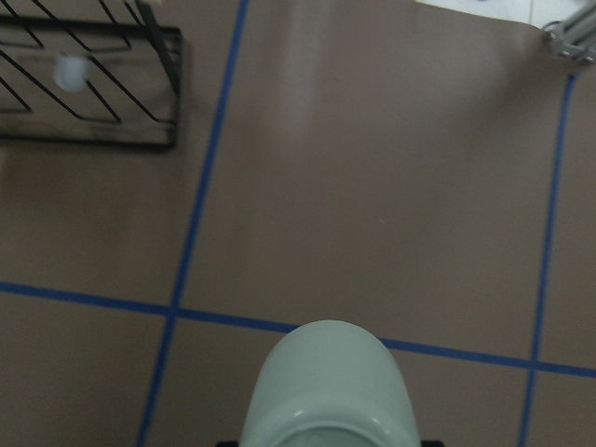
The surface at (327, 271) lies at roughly 47.2cm from the camera.
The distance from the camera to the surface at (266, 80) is 46.4cm.
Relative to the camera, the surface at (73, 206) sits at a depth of 41.5cm.
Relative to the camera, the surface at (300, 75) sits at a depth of 47.3cm.
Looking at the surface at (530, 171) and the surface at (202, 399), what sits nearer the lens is the surface at (202, 399).
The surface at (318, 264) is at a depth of 47.1cm.
